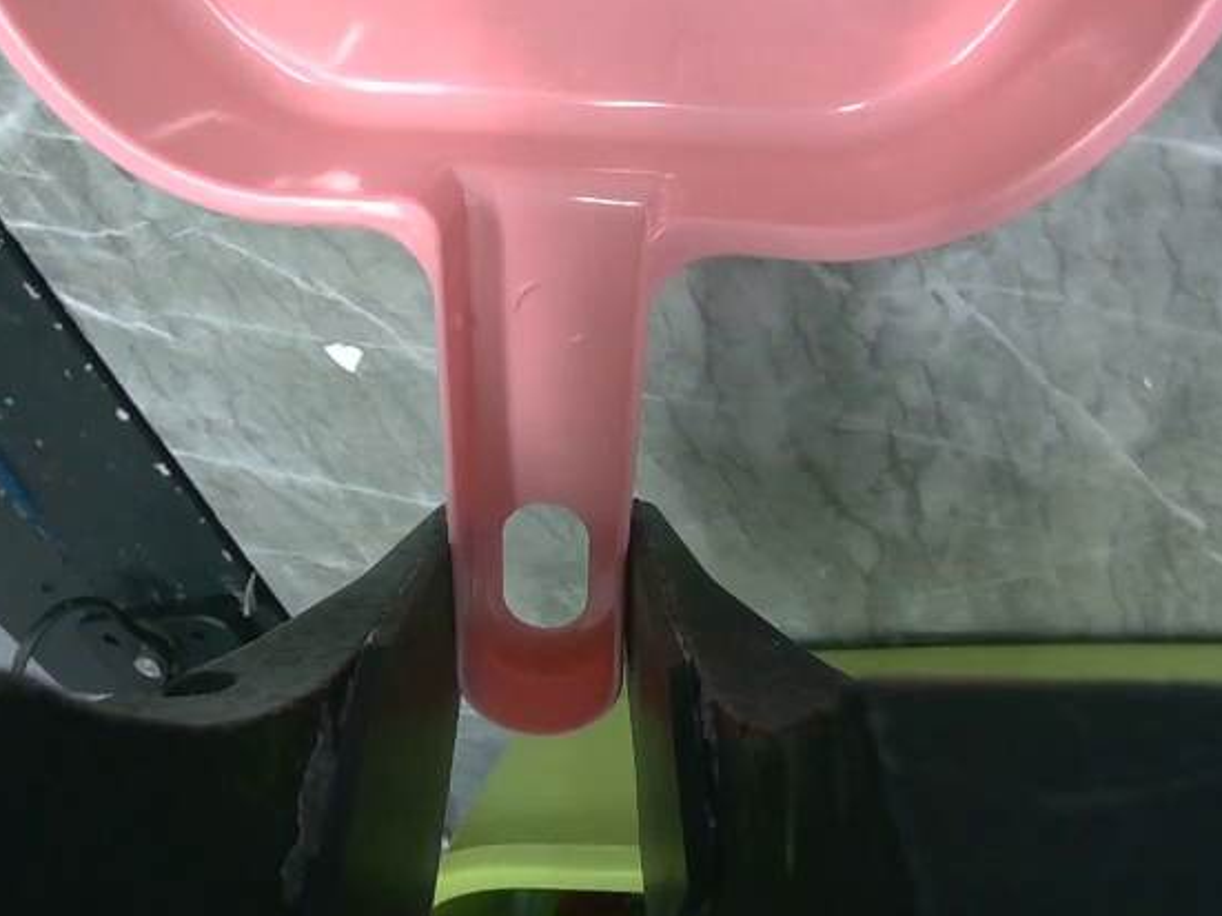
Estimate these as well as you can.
breadth of the pink dustpan handle ... 24 mm
range to the pink dustpan handle ... 107 mm
